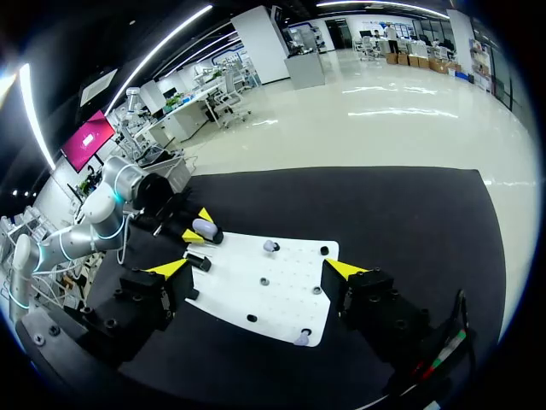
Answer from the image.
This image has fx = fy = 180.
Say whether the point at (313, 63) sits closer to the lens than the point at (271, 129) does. no
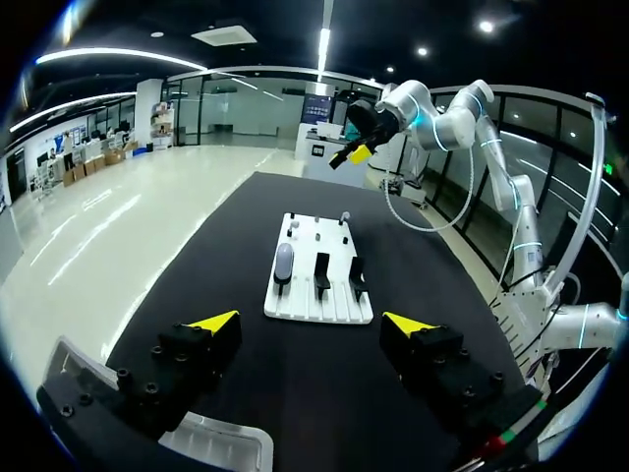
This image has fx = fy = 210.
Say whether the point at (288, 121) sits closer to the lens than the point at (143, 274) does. no
